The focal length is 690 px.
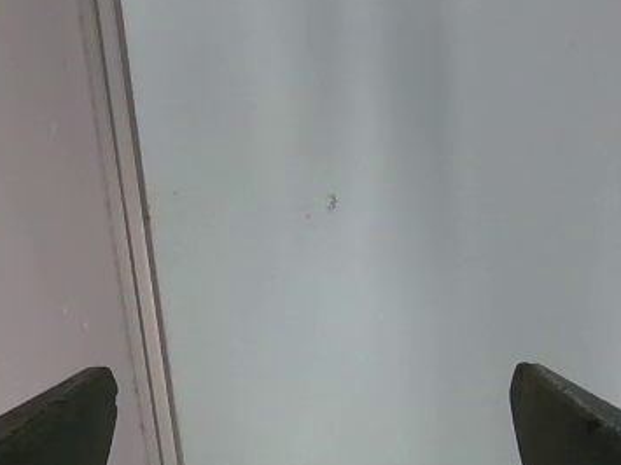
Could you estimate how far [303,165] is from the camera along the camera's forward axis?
1.022 ft

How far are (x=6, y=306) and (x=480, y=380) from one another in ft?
0.783

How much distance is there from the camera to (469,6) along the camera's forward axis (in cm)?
26.8

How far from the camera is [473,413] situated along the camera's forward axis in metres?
0.299

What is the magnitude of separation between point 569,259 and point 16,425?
222 millimetres

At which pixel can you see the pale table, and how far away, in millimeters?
(453, 226), 287 millimeters

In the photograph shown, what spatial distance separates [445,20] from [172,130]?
140 millimetres

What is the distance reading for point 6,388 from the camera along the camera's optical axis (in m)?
0.348

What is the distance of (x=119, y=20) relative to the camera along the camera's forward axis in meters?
0.342

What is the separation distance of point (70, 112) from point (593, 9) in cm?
27.3

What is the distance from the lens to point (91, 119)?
39.3cm

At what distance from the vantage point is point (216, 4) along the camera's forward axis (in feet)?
1.034

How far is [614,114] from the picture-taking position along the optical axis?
25.2 centimetres

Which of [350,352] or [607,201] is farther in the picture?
[350,352]

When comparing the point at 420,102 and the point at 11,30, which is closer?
the point at 420,102

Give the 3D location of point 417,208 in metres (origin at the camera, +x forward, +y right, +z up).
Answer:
(0.292, 0.045, 0.010)

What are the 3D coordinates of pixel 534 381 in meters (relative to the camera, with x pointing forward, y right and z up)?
(0.132, 0.044, -0.029)

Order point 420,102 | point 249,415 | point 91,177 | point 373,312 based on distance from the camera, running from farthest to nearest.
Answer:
point 91,177 > point 249,415 > point 373,312 > point 420,102
